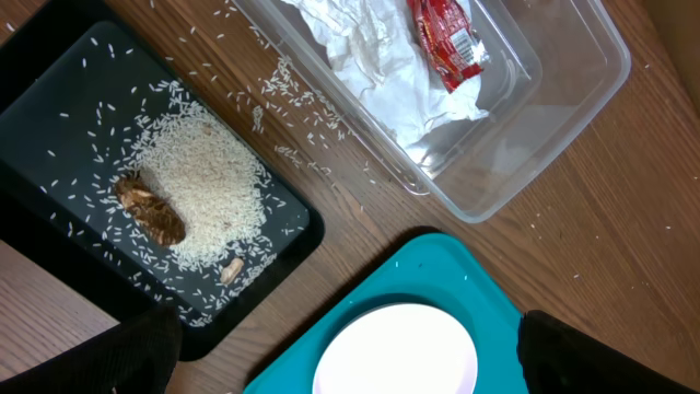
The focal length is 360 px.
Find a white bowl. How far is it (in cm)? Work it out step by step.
Location: (401, 351)
Edges: (327, 348), (474, 348)
Size in the image = 474 - 327 = 147 px
Actual size ≈ 16.6 cm
Distance from the camera = focal length · actual size / size in the image = 360 · 16.6 / 147 = 40.7 cm
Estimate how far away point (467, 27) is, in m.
0.323
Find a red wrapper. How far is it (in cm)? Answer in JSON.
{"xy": [451, 43], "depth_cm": 31.4}
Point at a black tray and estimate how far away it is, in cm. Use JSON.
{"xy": [55, 87], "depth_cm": 28.1}
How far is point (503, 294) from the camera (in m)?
0.397
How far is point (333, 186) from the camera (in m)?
0.348
